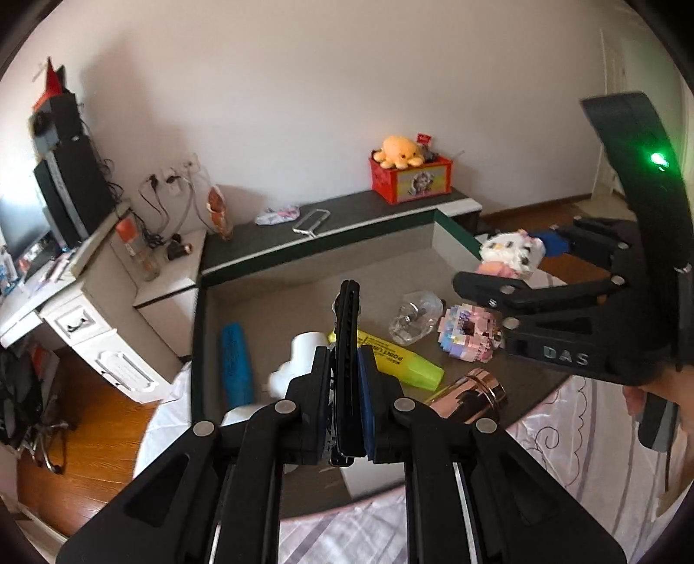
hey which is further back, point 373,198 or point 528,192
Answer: Point 528,192, it's more distant.
